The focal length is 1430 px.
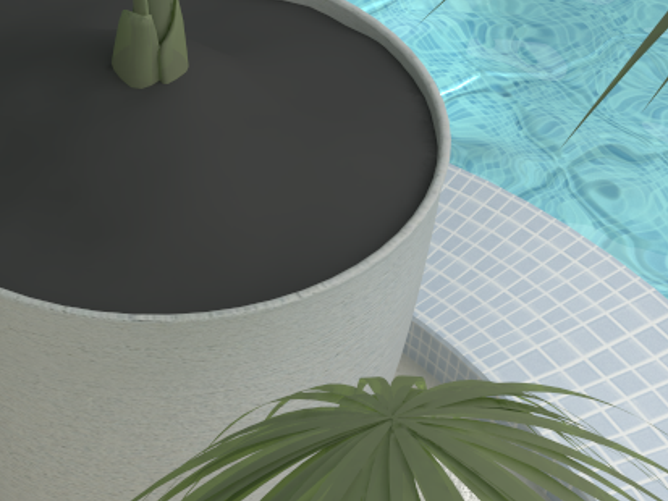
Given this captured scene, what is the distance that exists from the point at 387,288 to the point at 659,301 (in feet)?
2.91

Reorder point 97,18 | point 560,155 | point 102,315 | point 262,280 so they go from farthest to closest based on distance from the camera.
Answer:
point 560,155
point 97,18
point 262,280
point 102,315

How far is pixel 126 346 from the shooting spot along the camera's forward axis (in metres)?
1.36

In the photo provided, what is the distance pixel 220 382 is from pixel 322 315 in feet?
0.39

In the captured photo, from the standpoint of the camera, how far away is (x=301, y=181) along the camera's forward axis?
149 centimetres

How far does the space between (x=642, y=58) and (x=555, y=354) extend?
54.7 inches

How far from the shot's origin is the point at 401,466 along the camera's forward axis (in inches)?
39.4

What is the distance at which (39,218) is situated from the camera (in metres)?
1.42

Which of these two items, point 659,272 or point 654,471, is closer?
point 654,471

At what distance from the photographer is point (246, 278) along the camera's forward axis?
1420 mm

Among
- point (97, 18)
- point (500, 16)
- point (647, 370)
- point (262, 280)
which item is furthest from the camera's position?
point (500, 16)

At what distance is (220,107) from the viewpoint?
1.51 metres

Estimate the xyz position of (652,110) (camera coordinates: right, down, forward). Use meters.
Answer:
(0.68, -0.31, 3.21)

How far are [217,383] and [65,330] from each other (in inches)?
6.4

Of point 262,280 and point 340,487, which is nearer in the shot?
point 340,487

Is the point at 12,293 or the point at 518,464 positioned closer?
the point at 518,464

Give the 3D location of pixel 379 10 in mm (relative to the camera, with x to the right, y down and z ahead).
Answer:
(108, -570, 3412)

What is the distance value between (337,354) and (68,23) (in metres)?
0.52

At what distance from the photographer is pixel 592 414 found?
2078 millimetres

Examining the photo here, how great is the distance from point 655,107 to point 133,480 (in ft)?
6.61

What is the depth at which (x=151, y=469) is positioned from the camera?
149cm

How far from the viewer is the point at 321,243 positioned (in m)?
1.46

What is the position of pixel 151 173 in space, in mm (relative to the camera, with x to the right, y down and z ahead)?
(-182, -76, 1427)
